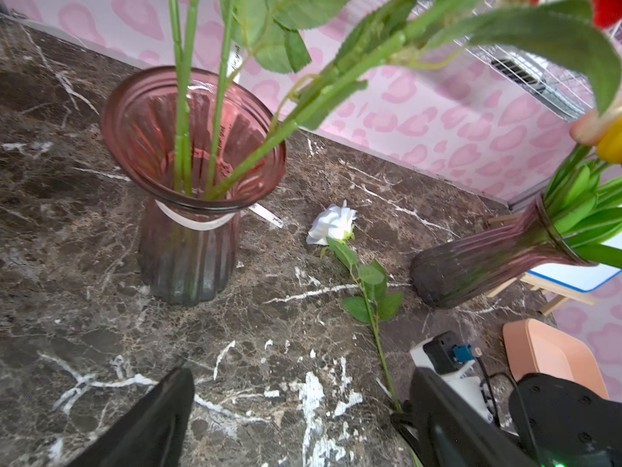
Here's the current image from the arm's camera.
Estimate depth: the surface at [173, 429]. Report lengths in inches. Roughly 3.2 inches
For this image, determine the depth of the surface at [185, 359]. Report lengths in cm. Roughly 27.8 centimetres
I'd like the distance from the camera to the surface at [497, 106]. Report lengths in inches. Roughly 21.1 inches
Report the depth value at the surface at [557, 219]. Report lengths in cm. Roughly 30.3 centimetres
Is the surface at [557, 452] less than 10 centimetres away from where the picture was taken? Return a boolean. False
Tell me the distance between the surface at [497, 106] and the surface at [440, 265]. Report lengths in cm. Roughly 34.7 centimetres
